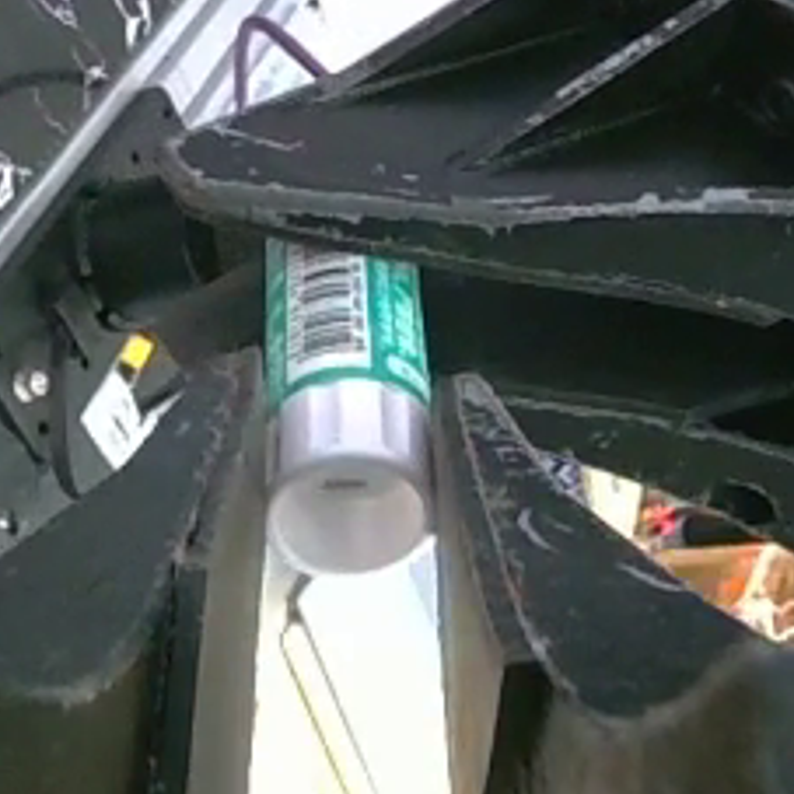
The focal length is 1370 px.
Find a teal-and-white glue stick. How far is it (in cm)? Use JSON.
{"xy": [348, 351], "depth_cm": 15.4}
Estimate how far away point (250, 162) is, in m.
0.172
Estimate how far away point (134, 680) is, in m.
0.066
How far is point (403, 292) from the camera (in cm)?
16.6
